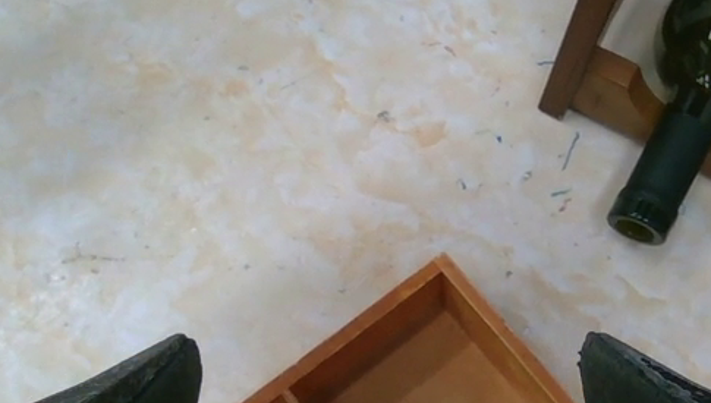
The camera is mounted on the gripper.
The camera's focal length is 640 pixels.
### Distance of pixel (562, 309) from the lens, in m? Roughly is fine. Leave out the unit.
0.30

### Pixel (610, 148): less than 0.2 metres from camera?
Nope.

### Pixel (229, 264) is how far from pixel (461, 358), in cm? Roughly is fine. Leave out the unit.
13

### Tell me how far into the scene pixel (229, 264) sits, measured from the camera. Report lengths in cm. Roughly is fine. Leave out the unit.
33

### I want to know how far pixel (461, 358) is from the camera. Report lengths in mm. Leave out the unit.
296

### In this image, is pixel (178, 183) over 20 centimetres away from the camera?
Yep.

